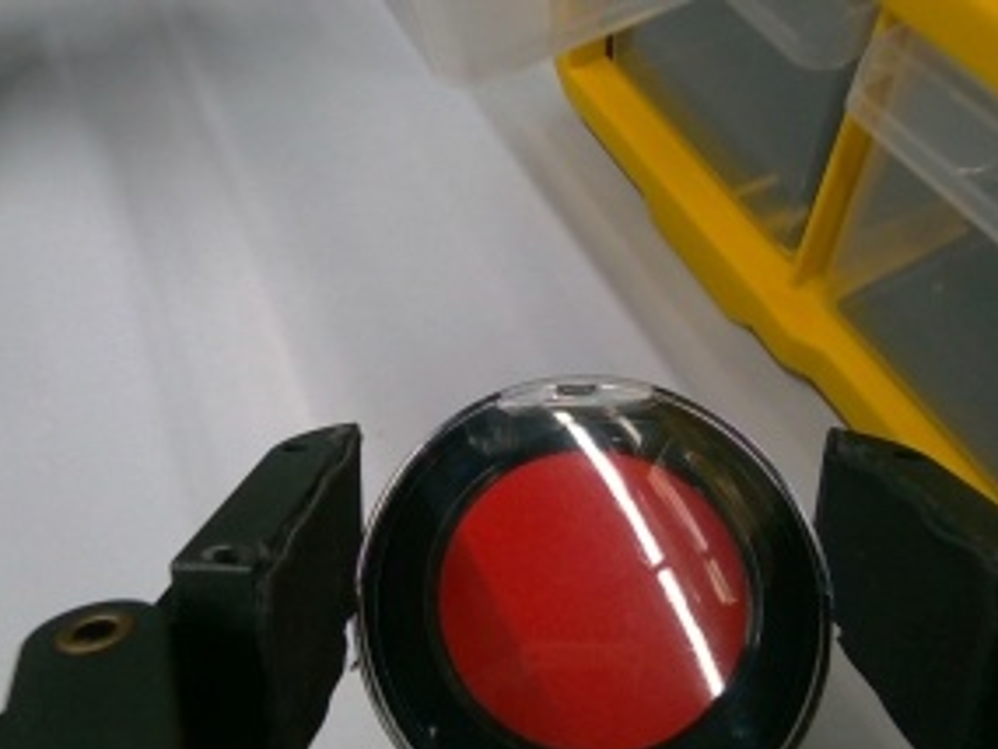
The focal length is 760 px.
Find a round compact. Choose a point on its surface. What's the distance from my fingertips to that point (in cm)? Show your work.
Where the fingertips would meet: at (573, 464), depth ≈ 11.2 cm
Round compact: at (593, 582), depth ≈ 8.5 cm
Ahead = object depth − fingertip depth = 8.5 − 11.2 = -2.7 cm
Right of the fingertips ≈ 0.0 cm
Down from the fingertips ≈ 1.2 cm
Straight-line distance = √(ahead² + right² + down²) = √((-2.7)² + 0.0² + 1.2²) = 3.0 cm
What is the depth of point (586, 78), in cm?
27.3
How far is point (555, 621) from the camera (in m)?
0.08
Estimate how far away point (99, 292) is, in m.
0.27
